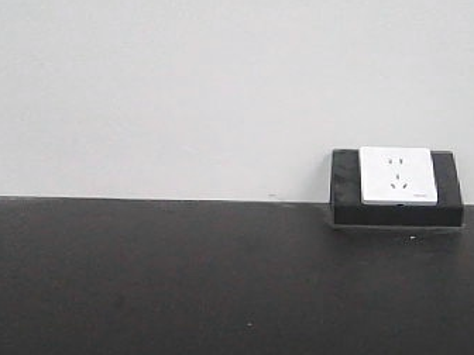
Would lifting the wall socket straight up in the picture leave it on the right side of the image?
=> Yes.
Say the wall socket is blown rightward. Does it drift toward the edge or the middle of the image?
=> The edge.
